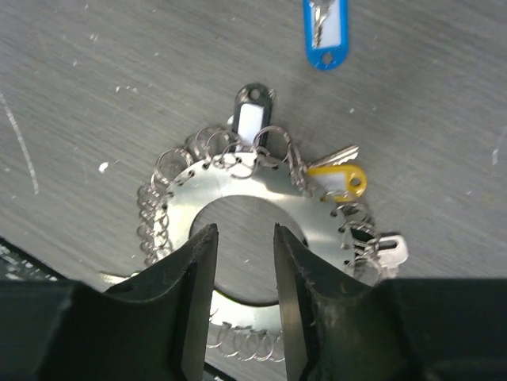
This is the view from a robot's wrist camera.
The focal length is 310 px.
**From the wrist camera's view, on which side of the gripper, right or left, could another object sit without sharing the blue-tagged key located at (326, 33)'s side?**
left

**If the gripper ignored the item closer to the image's top edge, which of the blue-tagged key located at (326, 33) or the yellow-tagged key located at (345, 182) would it pick?**
the yellow-tagged key

**Would the yellow-tagged key located at (345, 182) be cut away before the middle if you cropped the photo bit by bit from its left side?**
no

